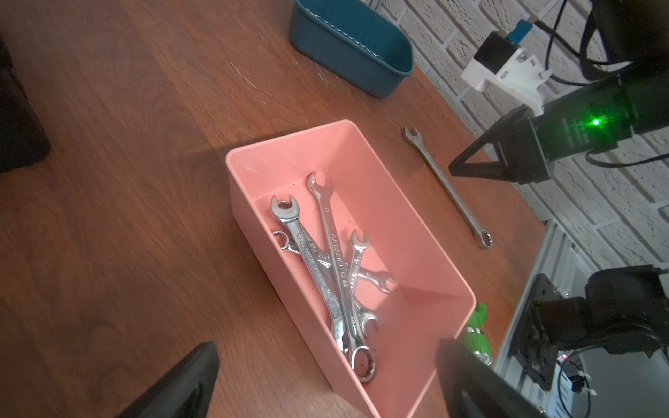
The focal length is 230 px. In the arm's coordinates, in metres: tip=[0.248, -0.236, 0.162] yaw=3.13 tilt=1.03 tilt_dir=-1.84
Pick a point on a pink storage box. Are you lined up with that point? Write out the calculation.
Pink storage box: pixel (361, 163)
Going straight down, the gripper lands at: (265, 348)
Gap right in the picture ~ 0.079 m
Gap up in the picture ~ 0.185 m
Picture right, in the arm's axes = (cos(yaw), sin(yaw)) = (cos(3.13), sin(3.13)) = (-1.000, 0.012)
Picture up, in the arm's axes = (-sin(yaw), cos(yaw)) = (-0.012, -1.000)
Move = gap right * picture right + gap up * picture up = 0.079 * (-1.000, 0.012) + 0.185 * (-0.012, -1.000) = (-0.081, -0.184) m
Goal = tip + move = (0.248, -0.236) + (-0.081, -0.184) = (0.167, -0.420) m
Length of the move = sqrt((-0.081)**2 + (-0.184)**2) = 0.201 m
Lined up (within 0.02 m)? 0.201 >= 0.02, so no
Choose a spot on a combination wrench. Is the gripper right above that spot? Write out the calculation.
Combination wrench: pixel (447, 188)
Going straight down, the gripper lands at: (265, 348)
Gap right in the picture ~ 0.303 m
Gap up in the picture ~ 0.247 m
Picture right, in the arm's axes = (cos(yaw), sin(yaw)) = (cos(3.13), sin(3.13)) = (-1.000, 0.012)
Picture up, in the arm's axes = (-sin(yaw), cos(yaw)) = (-0.012, -1.000)
Move = gap right * picture right + gap up * picture up = 0.303 * (-1.000, 0.012) + 0.247 * (-0.012, -1.000) = (-0.306, -0.243) m
Goal = tip + move = (0.248, -0.236) + (-0.306, -0.243) = (-0.058, -0.479) m
Length of the move = sqrt((-0.306)**2 + (-0.243)**2) = 0.391 m
Lined up (within 0.02 m)? 0.391 >= 0.02, so no
